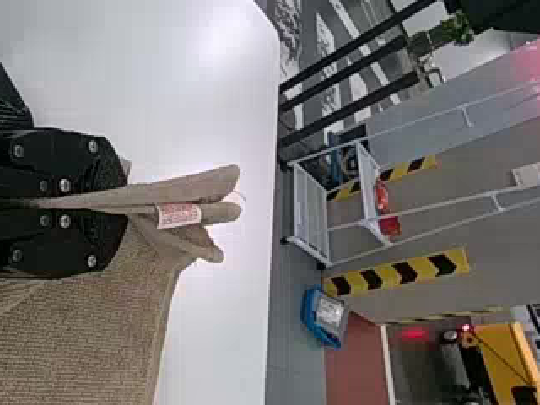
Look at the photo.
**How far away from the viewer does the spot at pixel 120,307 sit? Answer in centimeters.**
About 26.6 centimeters.

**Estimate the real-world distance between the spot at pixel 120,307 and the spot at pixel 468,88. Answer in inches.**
About 99.4 inches.

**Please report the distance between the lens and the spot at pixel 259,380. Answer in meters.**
About 0.373 meters.

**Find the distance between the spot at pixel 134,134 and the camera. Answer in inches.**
About 13.7 inches.

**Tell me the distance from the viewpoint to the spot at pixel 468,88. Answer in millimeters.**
About 2277 millimeters.

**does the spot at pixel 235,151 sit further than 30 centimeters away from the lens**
Yes.

